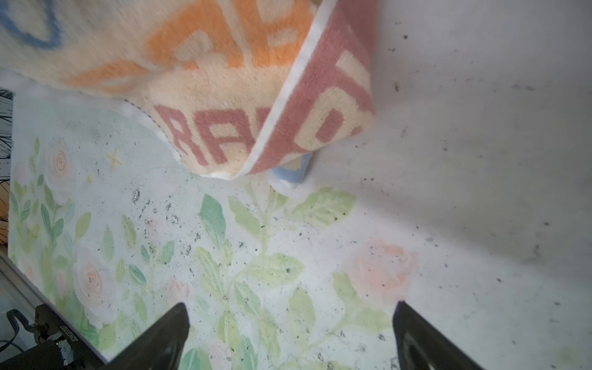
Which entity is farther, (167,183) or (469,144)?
(167,183)

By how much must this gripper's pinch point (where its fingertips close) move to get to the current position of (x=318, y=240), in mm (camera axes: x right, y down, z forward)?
(24, -15, 78)

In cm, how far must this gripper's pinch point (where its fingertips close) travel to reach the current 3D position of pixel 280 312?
10.8

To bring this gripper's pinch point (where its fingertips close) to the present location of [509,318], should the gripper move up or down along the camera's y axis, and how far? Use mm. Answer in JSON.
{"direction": "down", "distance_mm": 21}

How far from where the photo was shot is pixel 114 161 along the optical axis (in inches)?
10.64

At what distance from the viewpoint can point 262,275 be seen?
19.5 cm

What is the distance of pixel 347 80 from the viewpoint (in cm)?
10.5

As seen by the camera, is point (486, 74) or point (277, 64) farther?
point (486, 74)

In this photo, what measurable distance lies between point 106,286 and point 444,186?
1.370ft

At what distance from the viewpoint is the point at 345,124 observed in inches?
4.59

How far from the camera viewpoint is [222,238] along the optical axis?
0.21 meters

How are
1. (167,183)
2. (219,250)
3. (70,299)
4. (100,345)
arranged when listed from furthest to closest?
(70,299), (100,345), (167,183), (219,250)

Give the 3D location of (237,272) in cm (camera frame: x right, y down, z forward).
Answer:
(-5.2, 7.1, 20.6)

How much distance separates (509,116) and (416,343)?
13.6 centimetres

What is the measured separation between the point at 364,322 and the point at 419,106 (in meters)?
0.15

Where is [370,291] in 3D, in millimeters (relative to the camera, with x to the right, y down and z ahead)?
(61, 69, 159)

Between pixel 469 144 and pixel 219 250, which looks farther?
pixel 219 250

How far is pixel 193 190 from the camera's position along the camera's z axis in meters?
0.22

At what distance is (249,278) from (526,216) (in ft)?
0.68

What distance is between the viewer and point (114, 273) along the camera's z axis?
0.28 meters

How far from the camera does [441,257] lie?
14.1cm

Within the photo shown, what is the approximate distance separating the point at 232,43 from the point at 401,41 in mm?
116

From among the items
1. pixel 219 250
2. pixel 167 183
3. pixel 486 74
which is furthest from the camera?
pixel 167 183

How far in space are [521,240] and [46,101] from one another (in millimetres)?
585

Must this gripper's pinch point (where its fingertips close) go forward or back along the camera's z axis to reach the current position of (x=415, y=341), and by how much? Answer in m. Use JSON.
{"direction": "back", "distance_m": 0.019}

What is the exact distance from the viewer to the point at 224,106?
11.9 centimetres

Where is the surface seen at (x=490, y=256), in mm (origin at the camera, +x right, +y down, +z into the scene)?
(126, 36, 131)
